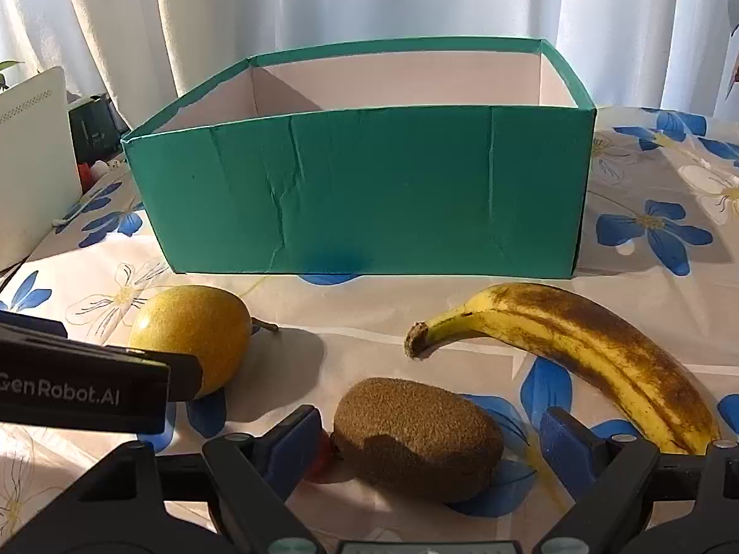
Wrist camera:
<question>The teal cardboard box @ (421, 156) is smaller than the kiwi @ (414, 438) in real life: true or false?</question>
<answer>False</answer>
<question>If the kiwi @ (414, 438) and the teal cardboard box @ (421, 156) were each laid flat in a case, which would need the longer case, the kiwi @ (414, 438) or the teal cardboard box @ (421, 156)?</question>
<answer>The teal cardboard box</answer>
